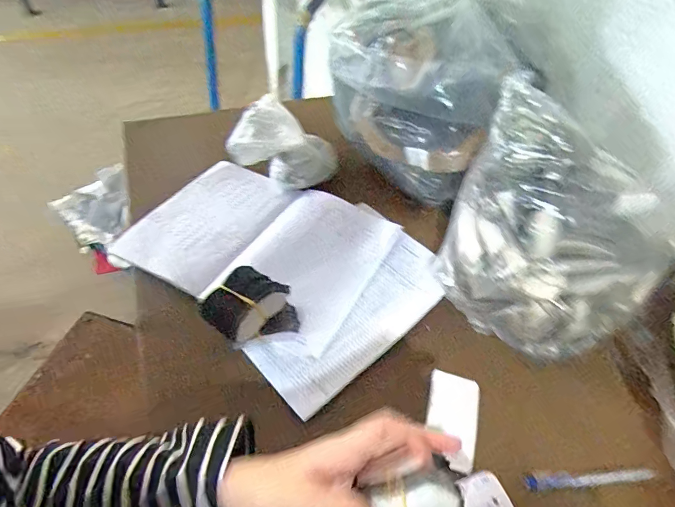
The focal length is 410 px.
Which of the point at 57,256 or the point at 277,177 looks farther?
the point at 57,256

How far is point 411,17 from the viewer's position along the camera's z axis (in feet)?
1.872

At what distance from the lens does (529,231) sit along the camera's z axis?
0.439 metres

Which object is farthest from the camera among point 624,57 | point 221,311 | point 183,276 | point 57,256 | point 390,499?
point 57,256

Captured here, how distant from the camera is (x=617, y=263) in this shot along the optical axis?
0.425m

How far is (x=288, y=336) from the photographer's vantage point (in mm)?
480

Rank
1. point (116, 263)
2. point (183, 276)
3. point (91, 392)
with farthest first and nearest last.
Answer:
point (116, 263), point (91, 392), point (183, 276)

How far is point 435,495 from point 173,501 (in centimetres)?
19.6

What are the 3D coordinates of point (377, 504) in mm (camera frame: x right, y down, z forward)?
(28, 174, 283)

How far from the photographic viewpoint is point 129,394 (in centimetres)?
70.6

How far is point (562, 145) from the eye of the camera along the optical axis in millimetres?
430

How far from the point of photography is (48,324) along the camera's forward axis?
1.356 metres

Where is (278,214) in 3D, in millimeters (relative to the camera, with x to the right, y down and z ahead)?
(-90, -60, 620)

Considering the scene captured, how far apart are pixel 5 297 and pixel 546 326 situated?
1618 millimetres

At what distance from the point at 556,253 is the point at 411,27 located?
367mm

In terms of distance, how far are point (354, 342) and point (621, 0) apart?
1.915ft

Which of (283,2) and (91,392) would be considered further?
(283,2)

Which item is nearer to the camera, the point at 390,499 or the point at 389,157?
the point at 390,499

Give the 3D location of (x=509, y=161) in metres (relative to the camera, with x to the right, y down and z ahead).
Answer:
(0.186, -0.099, 0.440)

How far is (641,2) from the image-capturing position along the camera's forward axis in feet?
1.785

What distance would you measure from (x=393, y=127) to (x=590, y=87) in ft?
0.985

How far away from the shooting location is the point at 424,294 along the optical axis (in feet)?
1.764

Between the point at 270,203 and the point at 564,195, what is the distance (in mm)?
399
